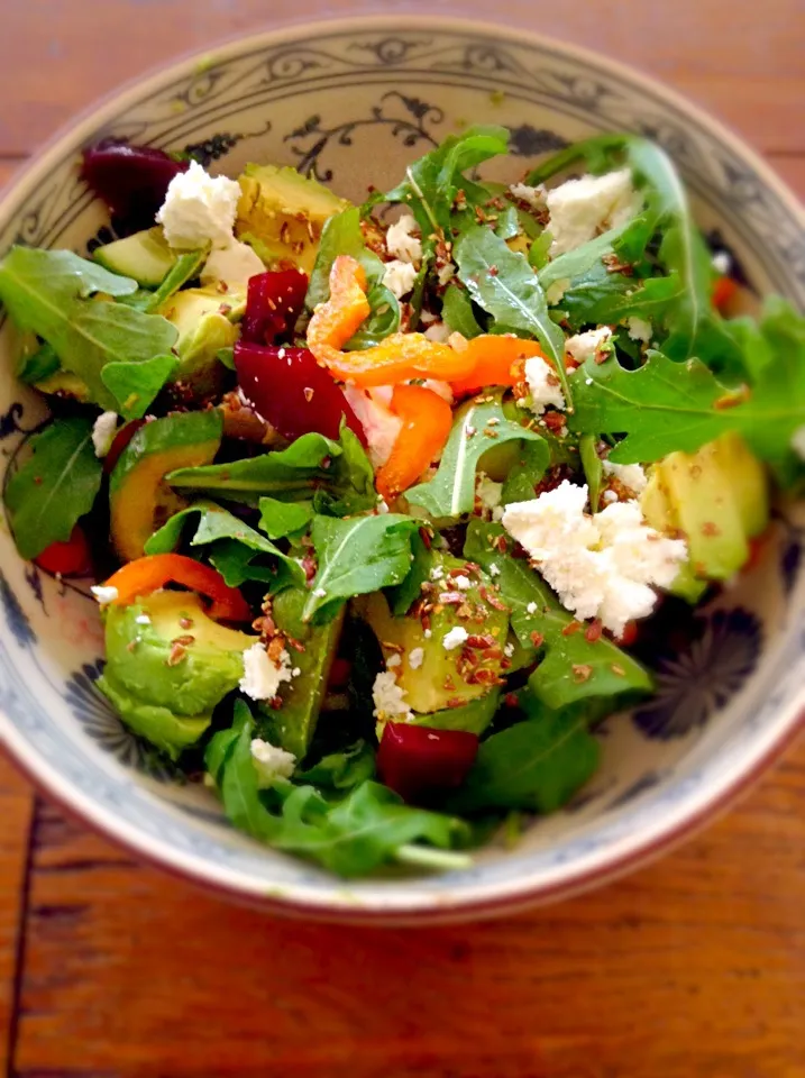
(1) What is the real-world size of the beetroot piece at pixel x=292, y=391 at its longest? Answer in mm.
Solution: 41
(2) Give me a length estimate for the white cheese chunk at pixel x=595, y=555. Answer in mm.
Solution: 43
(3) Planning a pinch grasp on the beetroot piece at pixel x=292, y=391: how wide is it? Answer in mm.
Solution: 20
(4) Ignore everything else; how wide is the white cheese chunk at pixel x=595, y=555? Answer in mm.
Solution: 29
